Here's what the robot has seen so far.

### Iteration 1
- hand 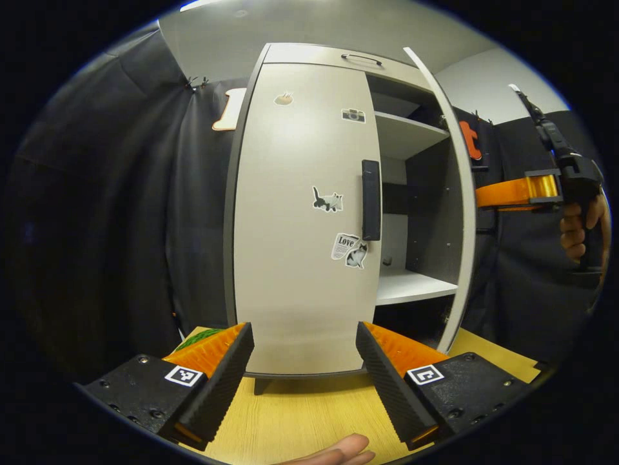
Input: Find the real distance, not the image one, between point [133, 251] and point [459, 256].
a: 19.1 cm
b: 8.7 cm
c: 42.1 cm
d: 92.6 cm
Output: d
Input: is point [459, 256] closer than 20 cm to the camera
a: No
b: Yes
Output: a
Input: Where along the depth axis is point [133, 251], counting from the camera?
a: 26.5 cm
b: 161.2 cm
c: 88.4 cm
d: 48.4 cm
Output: d

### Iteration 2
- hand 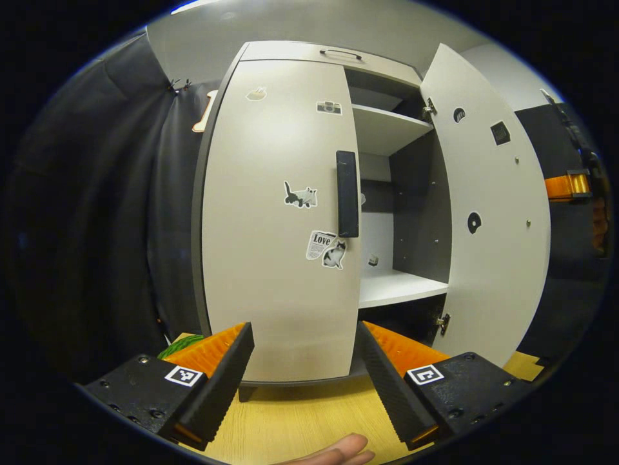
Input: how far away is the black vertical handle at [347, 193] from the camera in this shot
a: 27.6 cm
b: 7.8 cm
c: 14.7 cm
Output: a
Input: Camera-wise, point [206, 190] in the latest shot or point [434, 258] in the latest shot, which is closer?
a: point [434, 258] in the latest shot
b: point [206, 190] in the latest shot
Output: b

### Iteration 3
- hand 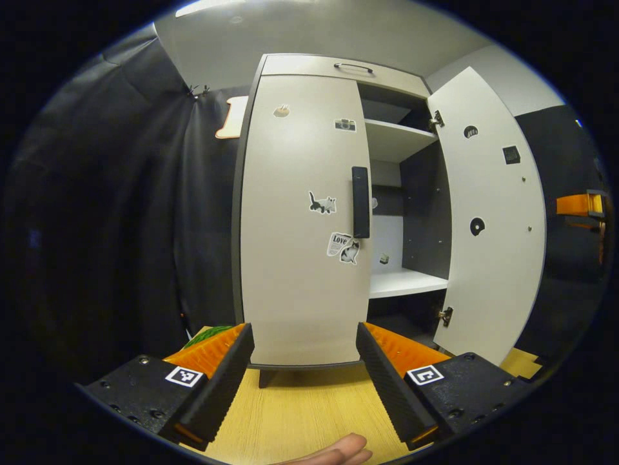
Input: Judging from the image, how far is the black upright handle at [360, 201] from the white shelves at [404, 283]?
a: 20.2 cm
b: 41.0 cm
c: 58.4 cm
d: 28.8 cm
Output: d
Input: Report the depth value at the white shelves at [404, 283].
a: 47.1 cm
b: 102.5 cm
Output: a
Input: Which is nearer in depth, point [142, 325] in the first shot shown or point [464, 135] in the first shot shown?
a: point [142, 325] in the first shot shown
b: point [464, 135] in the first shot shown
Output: b
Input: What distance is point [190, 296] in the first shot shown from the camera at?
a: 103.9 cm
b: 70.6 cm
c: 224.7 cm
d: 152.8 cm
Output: b
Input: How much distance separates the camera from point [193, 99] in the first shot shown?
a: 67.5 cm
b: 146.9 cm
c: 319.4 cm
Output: a
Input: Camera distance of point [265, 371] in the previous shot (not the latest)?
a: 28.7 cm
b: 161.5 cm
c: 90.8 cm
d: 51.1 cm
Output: a
